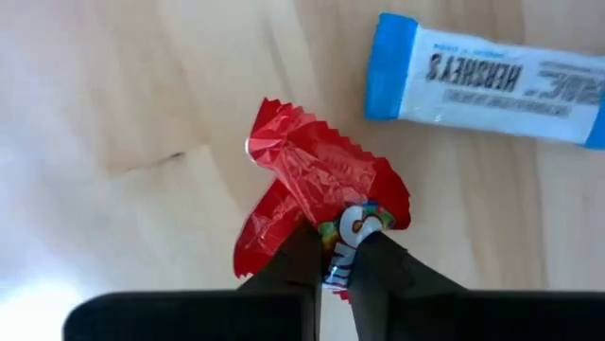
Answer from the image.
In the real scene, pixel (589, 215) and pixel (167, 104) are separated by 184mm, point to point.
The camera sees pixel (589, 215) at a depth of 136mm.
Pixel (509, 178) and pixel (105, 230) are 169mm apart.
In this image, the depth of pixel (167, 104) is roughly 109mm.
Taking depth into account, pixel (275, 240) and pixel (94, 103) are 80mm apart.
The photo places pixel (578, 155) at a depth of 126mm.
